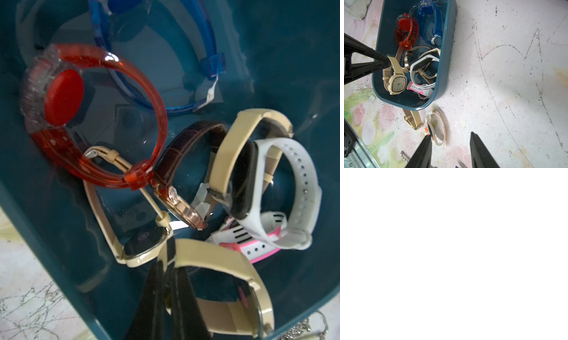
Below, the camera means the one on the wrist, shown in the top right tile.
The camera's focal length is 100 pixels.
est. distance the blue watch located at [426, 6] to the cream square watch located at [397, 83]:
16.3 centimetres.
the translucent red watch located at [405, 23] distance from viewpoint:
23.7 centimetres.
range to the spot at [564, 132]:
16.7 centimetres.
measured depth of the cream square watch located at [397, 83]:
19.1 centimetres.
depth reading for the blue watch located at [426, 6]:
21.6 centimetres.
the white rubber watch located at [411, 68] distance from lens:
19.6 centimetres.
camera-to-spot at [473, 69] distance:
21.3 centimetres.
